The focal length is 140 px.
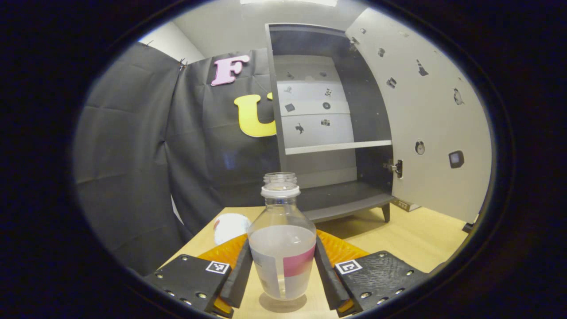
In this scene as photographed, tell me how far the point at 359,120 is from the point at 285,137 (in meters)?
0.354

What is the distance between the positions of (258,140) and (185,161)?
49.1cm

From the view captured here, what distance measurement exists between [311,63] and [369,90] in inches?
16.20

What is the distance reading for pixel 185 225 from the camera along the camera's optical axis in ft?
2.421

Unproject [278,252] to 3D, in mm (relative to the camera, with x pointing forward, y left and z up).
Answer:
(87, 3, -78)

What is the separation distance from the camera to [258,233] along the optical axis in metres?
0.098

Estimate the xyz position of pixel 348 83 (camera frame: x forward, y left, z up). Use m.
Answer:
(0.544, -0.325, 0.444)

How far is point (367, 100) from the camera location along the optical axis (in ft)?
1.466

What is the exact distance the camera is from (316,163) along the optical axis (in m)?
0.625

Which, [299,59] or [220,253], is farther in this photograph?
[299,59]

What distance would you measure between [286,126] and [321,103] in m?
0.220

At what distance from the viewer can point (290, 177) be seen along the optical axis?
109 mm

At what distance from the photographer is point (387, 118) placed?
1.180 feet

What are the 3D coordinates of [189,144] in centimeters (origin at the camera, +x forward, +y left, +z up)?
(73.5, 58.0, 12.5)

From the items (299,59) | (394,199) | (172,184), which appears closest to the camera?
(394,199)

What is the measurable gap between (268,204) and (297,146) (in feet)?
1.776

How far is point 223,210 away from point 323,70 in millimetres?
1087

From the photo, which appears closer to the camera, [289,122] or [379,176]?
[379,176]

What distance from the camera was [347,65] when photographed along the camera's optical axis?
47.8cm

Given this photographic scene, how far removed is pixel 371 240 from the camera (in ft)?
1.104

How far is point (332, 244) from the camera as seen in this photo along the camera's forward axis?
0.098 meters

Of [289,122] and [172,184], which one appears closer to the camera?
[289,122]

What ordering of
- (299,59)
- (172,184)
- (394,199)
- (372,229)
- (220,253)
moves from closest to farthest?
(220,253)
(394,199)
(372,229)
(299,59)
(172,184)
